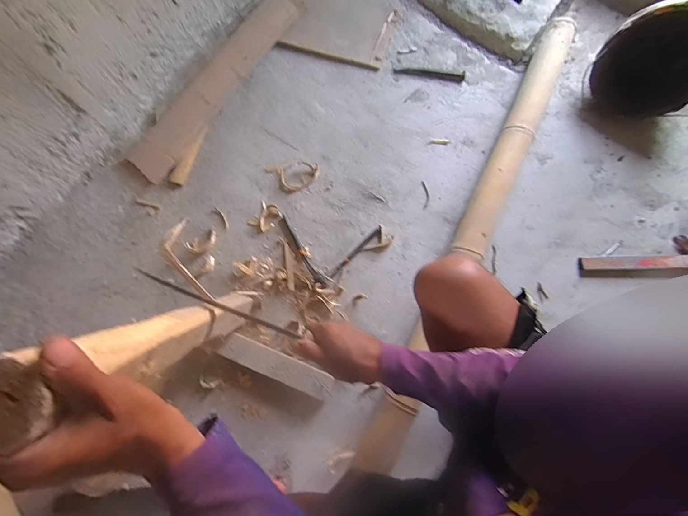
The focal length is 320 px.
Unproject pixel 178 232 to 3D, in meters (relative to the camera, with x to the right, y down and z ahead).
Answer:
(-0.321, -0.050, 0.626)

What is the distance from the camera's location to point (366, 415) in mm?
726

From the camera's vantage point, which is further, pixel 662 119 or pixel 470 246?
pixel 662 119

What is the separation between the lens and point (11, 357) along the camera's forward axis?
0.194 meters

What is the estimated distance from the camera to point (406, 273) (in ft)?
2.622

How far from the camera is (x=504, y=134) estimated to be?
0.823 meters

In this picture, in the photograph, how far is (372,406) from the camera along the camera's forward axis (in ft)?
2.389

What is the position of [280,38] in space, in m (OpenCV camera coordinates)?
(-0.183, -0.634, 0.932)

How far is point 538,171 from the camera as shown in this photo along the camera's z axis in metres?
0.816

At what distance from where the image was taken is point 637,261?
754 millimetres

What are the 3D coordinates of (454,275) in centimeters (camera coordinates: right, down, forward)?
(15.3, 2.4, 44.5)

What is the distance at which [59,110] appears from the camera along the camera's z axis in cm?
73.7

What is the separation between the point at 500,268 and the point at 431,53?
64.5cm

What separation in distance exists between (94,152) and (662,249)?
1.429 m

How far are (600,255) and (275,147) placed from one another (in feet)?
2.821

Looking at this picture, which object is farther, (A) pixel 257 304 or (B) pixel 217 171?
(B) pixel 217 171

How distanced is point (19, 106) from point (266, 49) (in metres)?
0.591

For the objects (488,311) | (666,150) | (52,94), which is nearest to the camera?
(488,311)

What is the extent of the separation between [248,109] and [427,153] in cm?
51.1

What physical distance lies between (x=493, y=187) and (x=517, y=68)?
0.409 m

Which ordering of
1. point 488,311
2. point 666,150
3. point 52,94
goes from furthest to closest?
point 666,150 > point 52,94 > point 488,311

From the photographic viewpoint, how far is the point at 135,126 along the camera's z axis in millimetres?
884
